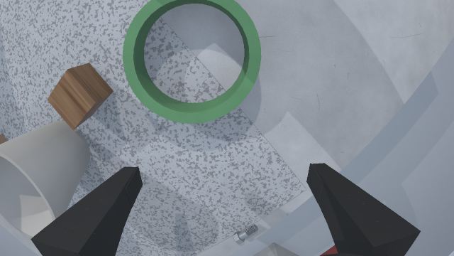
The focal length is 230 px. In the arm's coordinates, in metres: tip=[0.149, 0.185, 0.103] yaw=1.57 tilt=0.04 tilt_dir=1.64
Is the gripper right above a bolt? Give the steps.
Bolt: at (245, 232)
Where the gripper would land: (220, 131)
Error right in the image ≈ 0.023 m
Error up in the image ≈ -0.114 m
Image right, in the arm's axes = (cos(yaw), sin(yaw)) = (cos(1.57), sin(1.57)) = (0.001, 1.000)
Image up, in the arm's axes = (-sin(yaw), cos(yaw)) = (-1.000, 0.001)
Move = error right × image right + error up × image up = 0.023 × (0.001, 1.000) + (-0.114) × (-1.000, 0.001) = (0.114, 0.023) m
Goal = tip + move = (0.149, 0.185) + (0.114, 0.023) = (0.263, 0.208) m
Length of the move = √(0.114² + 0.023²) = 0.116 m
Lined up (within 0.02 m)? 0.116 ≥ 0.02, so no
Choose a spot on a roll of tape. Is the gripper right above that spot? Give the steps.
Roll of tape: at (170, 104)
Where the gripper would land: (220, 131)
Error right in the image ≈ -0.036 m
Error up in the image ≈ 0.029 m
Image right, in the arm's axes = (cos(yaw), sin(yaw)) = (cos(1.57), sin(1.57)) = (0.001, 1.000)
Image up, in the arm's axes = (-sin(yaw), cos(yaw)) = (-1.000, 0.001)
Move = error right × image right + error up × image up = -0.036 × (0.001, 1.000) + 0.029 × (-1.000, 0.001) = (-0.029, -0.036) m
Goal = tip + move = (0.149, 0.185) + (-0.029, -0.036) = (0.120, 0.149) m
Length of the move = √((-0.029)² + (-0.036)²) = 0.046 m
Lined up (within 0.02 m)? 0.046 ≥ 0.02, so no
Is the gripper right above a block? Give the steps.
Block: at (79, 94)
Where the gripper would land: (220, 131)
Error right in the image ≈ -0.099 m
Error up in the image ≈ 0.045 m
Image right, in the arm's axes = (cos(yaw), sin(yaw)) = (cos(1.57), sin(1.57)) = (0.001, 1.000)
Image up, in the arm's axes = (-sin(yaw), cos(yaw)) = (-1.000, 0.001)
Move = error right × image right + error up × image up = -0.099 × (0.001, 1.000) + 0.045 × (-1.000, 0.001) = (-0.045, -0.099) m
Goal = tip + move = (0.149, 0.185) + (-0.045, -0.099) = (0.104, 0.086) m
Length of the move = √((-0.045)² + (-0.099)²) = 0.109 m
Lined up (within 0.02 m)? 0.109 ≥ 0.02, so no
